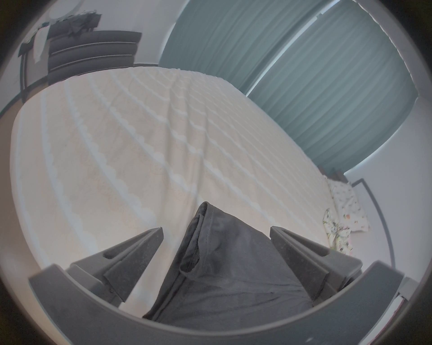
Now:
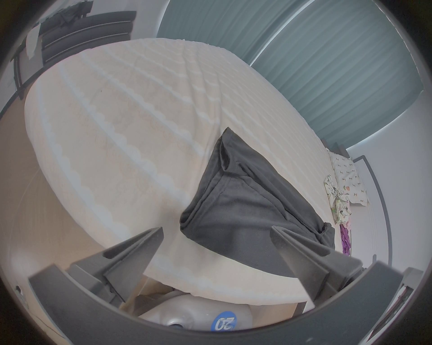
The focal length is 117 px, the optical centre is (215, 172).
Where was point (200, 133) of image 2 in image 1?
[170, 208]
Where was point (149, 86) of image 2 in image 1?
[118, 137]
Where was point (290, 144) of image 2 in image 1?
[287, 188]
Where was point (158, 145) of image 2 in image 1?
[117, 231]
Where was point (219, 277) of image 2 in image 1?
out of view
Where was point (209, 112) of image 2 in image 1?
[186, 171]
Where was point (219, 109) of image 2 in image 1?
[200, 165]
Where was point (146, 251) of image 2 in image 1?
on the gripper
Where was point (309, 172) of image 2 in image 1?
[307, 217]
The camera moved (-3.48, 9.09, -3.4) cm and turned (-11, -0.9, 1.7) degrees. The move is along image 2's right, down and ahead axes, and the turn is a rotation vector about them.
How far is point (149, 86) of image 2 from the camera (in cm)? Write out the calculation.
Match in image 1: (118, 137)
Lens distortion: too large to triangulate
Estimated depth ≈ 18.7 cm
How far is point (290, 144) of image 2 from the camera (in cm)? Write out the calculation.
Match in image 1: (287, 188)
Lens distortion: too large to triangulate
Estimated depth ≈ 40.7 cm
